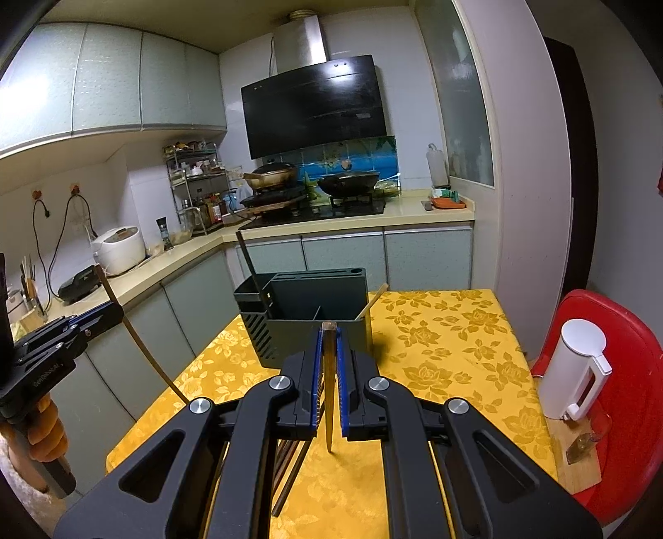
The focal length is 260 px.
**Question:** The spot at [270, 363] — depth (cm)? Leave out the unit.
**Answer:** 44.6

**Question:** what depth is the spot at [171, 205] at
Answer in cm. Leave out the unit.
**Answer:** 130.2

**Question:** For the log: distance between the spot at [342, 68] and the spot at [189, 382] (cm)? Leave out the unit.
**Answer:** 157.5

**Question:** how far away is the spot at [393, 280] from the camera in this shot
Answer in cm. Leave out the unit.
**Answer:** 111.0

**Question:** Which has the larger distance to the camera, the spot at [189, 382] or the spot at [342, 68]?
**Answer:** spot at [342, 68]

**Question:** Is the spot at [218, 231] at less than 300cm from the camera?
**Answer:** Yes

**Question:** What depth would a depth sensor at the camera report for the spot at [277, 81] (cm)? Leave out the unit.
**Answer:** 120.6

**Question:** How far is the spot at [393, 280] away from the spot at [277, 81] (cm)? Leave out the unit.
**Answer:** 133.1

